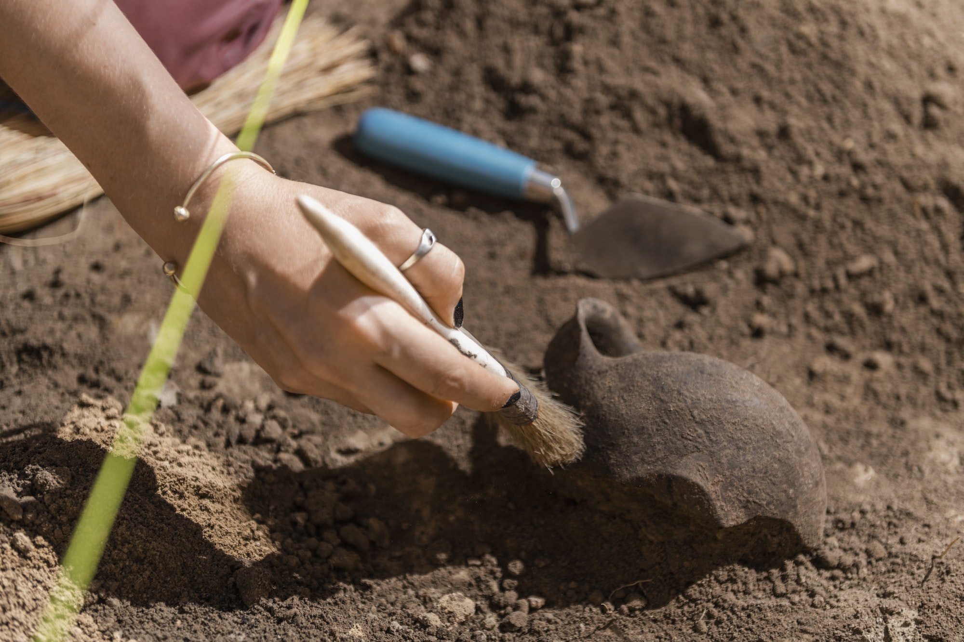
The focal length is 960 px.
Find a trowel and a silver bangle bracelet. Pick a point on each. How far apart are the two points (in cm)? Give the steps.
Trowel: pixel (519, 176), depth ≈ 64.0 cm
Silver bangle bracelet: pixel (196, 184), depth ≈ 40.2 cm
Gap across the image ≈ 15.0 cm
Depth gap = 64.0 − 40.2 = 23.8 cm
Total distance = √(gap across the image² + depth gap²) = √(15.0² + 23.8²) = 28.1 cm
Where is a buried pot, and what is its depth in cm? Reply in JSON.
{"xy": [686, 426], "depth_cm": 43.8}
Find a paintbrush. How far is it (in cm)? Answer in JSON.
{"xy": [531, 396], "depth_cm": 44.0}
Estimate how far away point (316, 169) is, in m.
0.677
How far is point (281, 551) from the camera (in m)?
0.464
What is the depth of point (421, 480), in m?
0.517
